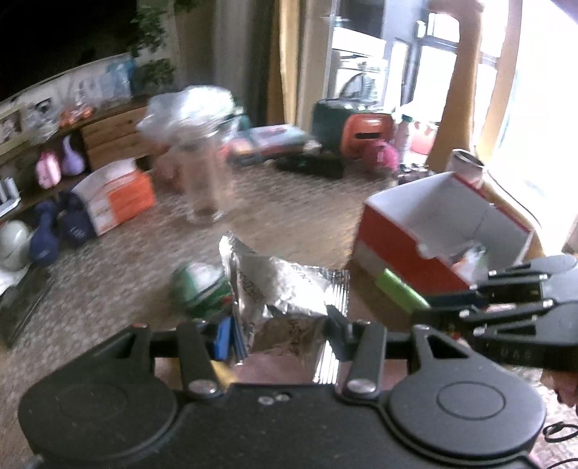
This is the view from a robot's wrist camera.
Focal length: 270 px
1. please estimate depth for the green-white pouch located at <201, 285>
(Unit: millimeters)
299 mm
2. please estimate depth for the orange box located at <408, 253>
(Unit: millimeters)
297 mm
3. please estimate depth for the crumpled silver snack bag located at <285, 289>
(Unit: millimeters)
137 mm
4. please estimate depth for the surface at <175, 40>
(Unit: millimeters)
1213 mm
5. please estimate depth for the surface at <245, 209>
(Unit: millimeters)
485 mm
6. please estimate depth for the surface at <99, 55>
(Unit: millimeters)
1012 mm
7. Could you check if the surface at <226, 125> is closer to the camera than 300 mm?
no
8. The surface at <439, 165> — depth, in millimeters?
908 mm
